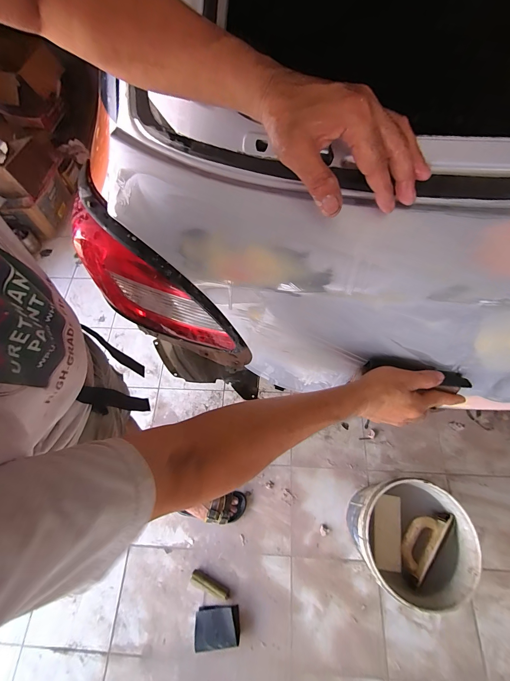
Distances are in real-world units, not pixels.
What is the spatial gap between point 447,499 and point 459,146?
93.3cm

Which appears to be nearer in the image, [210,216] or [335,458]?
[210,216]

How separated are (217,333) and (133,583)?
105.3 centimetres

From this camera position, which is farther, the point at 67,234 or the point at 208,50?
the point at 67,234

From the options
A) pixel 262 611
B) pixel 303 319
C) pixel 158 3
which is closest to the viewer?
pixel 158 3

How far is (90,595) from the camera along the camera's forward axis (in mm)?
1006

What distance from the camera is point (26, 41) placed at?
1.393 m

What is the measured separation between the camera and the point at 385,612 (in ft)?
3.190

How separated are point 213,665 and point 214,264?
121.8 centimetres

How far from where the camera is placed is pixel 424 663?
913mm

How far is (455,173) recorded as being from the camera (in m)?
0.296

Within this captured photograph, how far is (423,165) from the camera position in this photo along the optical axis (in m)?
0.284

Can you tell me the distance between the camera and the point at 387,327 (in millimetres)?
371

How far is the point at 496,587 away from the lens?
979 mm

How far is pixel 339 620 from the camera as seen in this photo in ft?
3.146

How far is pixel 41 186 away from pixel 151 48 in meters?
1.717

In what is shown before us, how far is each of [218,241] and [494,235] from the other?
0.293 meters

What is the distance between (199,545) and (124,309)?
3.086 ft

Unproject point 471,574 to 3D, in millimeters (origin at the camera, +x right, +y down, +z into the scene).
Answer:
(569, 614, 772)

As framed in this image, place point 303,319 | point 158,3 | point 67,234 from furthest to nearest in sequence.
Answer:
point 67,234 > point 303,319 > point 158,3

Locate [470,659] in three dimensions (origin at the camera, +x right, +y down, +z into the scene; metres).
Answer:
(0.664, 0.980, 0.907)

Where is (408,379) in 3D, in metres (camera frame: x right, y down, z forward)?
(0.200, 0.051, 0.384)

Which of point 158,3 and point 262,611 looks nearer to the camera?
point 158,3
